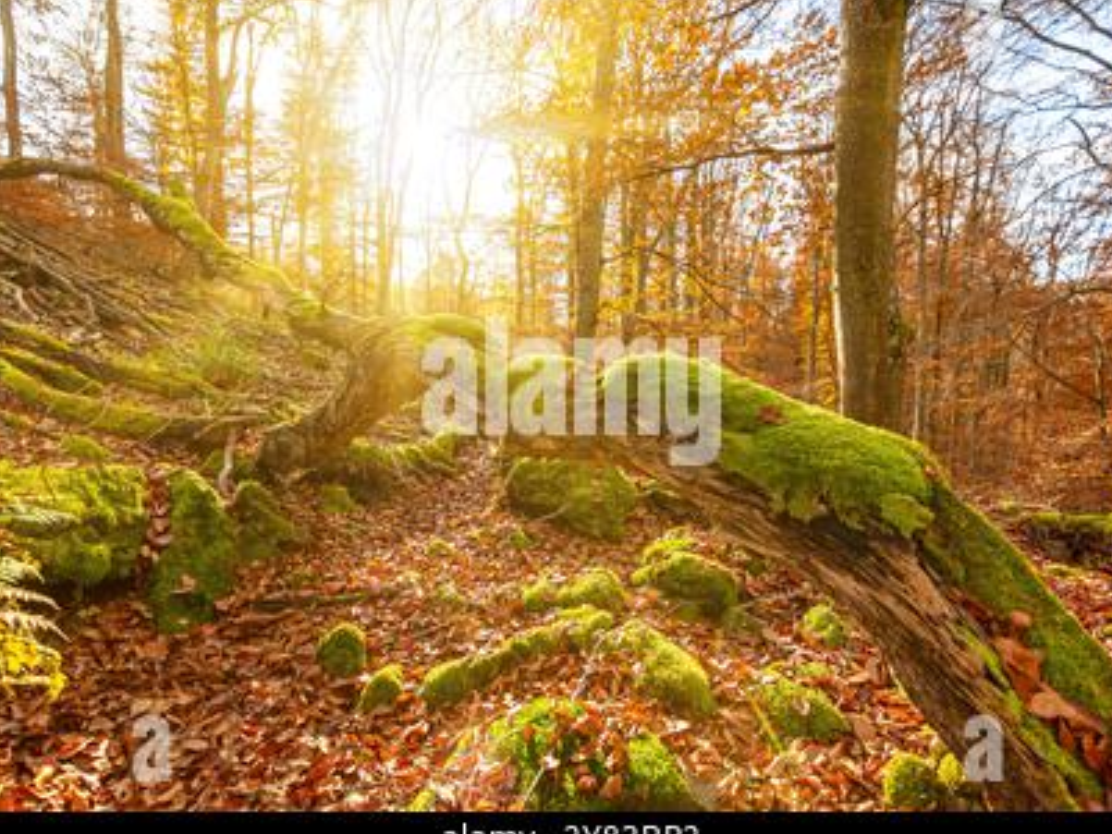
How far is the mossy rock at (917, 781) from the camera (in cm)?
293.0
